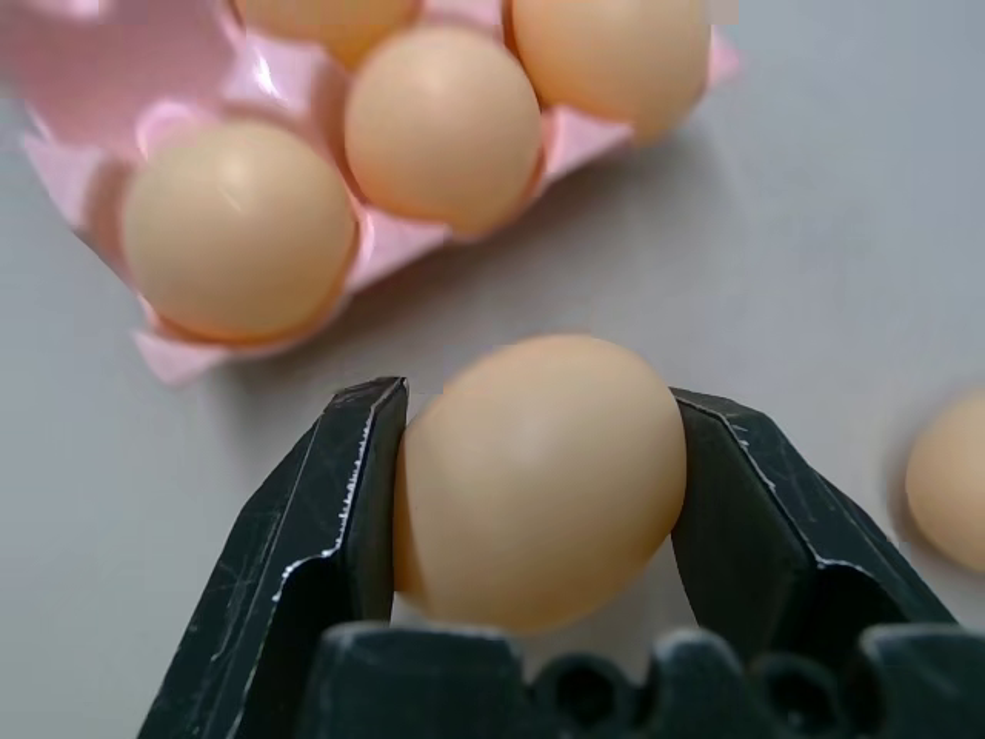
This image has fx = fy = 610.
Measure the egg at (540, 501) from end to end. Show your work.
Actual span ≈ 4.0 cm
Endpoints: (540, 337), (540, 630)
Span in the image = 630 - 337 = 293 px
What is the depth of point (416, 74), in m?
0.110
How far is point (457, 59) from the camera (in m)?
0.111
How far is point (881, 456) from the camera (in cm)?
12.9
